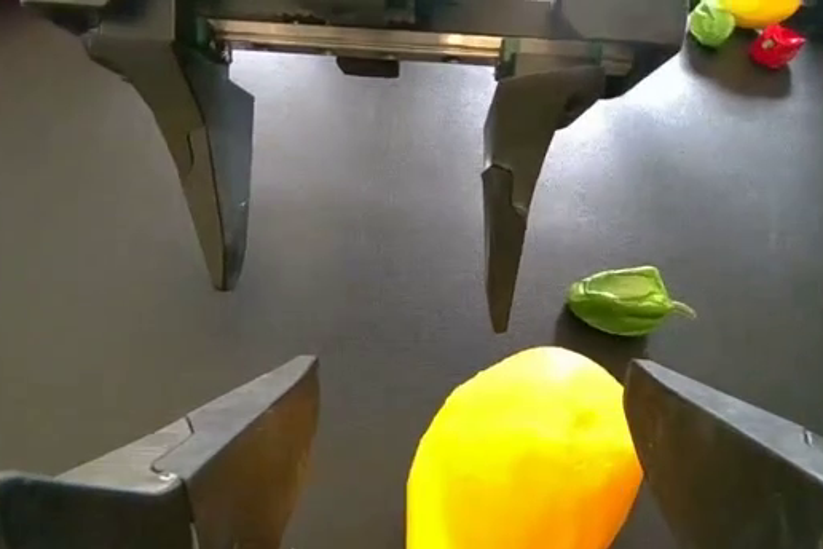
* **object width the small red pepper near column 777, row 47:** 31 millimeters
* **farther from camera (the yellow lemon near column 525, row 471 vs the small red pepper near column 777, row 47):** The small red pepper
